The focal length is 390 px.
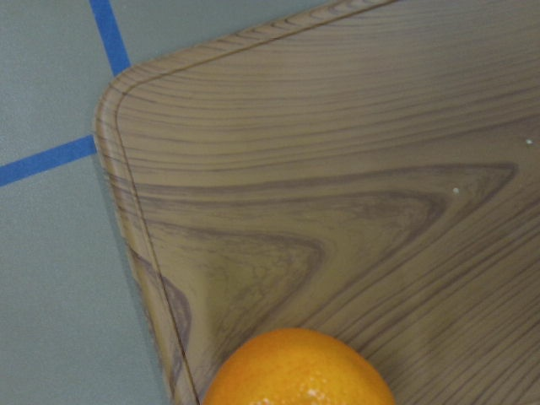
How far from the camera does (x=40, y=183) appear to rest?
0.197 meters

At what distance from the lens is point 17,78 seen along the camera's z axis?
205 millimetres

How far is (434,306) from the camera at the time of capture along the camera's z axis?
0.569ft

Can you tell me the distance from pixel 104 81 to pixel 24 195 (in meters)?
0.070

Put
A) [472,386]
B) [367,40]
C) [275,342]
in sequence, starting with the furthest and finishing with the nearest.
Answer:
1. [367,40]
2. [472,386]
3. [275,342]

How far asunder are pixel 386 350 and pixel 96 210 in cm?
15.2

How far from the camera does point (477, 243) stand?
0.579 feet

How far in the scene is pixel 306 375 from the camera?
0.130m

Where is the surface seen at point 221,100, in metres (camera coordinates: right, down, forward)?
(-0.023, -0.050, 0.188)

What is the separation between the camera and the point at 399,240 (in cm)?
17.7

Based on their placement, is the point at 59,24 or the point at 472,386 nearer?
the point at 472,386

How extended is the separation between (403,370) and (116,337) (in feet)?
0.433

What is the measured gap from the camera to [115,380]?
7.24 inches

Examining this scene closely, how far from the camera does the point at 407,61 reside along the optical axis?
0.188 metres

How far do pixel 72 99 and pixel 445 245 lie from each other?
0.644 ft

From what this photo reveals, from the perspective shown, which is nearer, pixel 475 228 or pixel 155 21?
pixel 475 228

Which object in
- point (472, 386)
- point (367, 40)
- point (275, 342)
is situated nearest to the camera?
point (275, 342)

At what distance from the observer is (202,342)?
0.571 feet

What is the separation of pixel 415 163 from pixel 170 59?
12.7cm

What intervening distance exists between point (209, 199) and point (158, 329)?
0.063 meters

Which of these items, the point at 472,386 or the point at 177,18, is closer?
the point at 472,386

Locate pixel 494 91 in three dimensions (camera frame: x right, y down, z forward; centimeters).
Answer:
(10.6, -5.4, 18.5)

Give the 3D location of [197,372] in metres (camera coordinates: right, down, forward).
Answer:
(-0.032, 0.074, 0.173)
